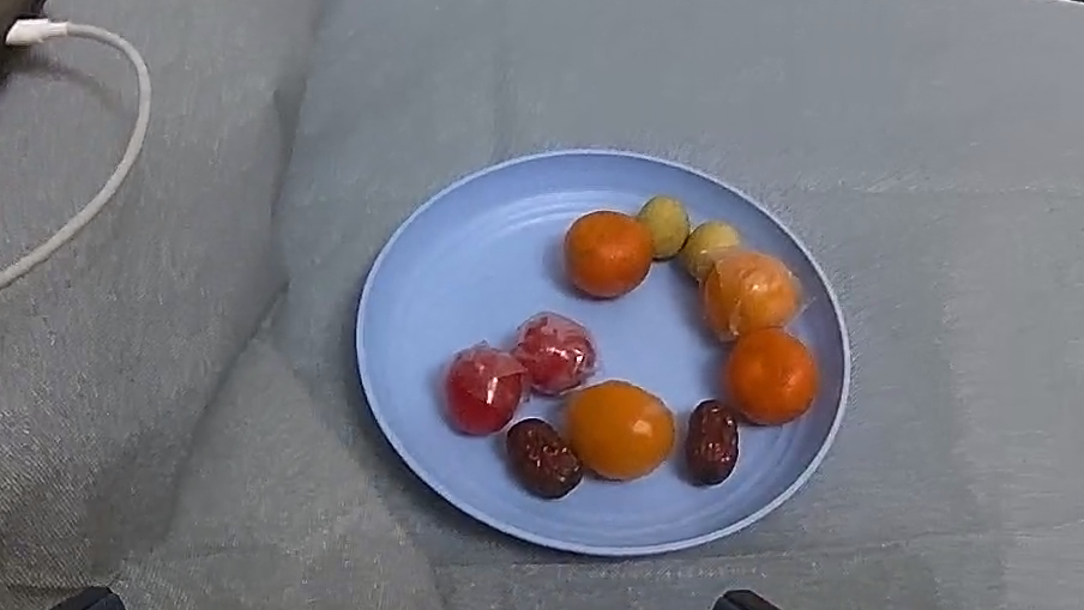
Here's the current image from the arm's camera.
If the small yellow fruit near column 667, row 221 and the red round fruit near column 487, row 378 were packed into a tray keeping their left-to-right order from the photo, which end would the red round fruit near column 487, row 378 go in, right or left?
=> Left.
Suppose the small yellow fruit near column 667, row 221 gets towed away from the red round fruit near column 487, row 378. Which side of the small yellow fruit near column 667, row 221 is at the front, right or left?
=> Right.
